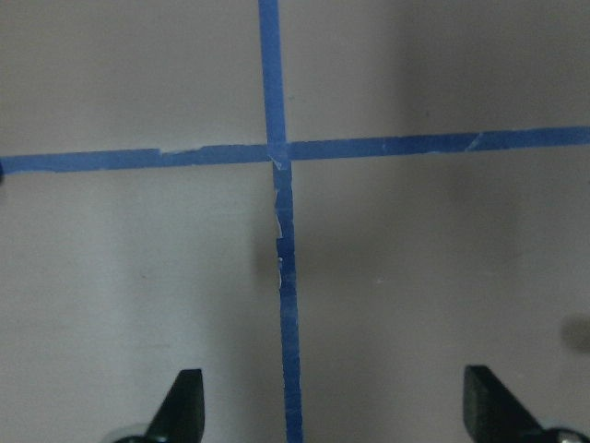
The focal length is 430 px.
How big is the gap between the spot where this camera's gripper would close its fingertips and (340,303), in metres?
0.08

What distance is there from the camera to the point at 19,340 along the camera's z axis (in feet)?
0.80

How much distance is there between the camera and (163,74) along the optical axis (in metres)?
0.22

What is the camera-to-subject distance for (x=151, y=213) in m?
0.23

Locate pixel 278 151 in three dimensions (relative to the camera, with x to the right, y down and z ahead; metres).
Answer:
(-0.010, -0.038, 0.228)

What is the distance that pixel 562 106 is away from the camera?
226mm

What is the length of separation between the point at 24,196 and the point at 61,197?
0.065 ft

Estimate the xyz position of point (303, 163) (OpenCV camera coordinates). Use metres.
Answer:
(0.003, -0.032, 0.229)

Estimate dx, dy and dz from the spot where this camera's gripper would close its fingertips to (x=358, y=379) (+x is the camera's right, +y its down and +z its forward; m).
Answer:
(0.023, 0.033, 0.087)

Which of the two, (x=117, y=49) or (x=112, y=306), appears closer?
(x=117, y=49)

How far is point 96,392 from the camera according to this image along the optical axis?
9.76 inches

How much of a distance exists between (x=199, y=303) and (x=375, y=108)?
143 millimetres

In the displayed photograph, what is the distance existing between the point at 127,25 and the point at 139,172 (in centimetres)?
7.5

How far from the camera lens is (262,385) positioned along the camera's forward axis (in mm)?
248

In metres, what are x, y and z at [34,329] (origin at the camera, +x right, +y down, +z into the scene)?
(-0.149, 0.060, 0.242)

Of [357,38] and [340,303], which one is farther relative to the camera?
[340,303]

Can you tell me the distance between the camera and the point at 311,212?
0.764 ft

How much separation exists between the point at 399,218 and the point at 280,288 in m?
0.08

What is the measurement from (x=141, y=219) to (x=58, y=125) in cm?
6.5

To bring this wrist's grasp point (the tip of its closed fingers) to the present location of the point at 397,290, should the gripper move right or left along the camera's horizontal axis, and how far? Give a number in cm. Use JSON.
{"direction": "right", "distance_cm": 4.4}

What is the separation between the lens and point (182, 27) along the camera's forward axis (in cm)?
21.9

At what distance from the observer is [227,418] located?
0.25 metres

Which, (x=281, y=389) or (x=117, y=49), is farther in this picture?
(x=281, y=389)

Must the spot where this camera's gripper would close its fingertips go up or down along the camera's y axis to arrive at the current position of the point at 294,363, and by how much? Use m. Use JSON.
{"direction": "down", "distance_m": 0.023}
